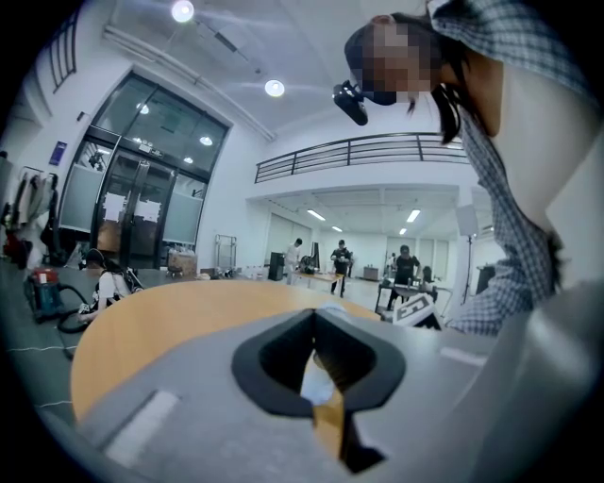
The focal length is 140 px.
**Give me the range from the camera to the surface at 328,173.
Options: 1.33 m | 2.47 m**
2.47 m

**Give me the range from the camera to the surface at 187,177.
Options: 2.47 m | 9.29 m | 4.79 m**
2.47 m

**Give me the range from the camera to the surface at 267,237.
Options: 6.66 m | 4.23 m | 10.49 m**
4.23 m

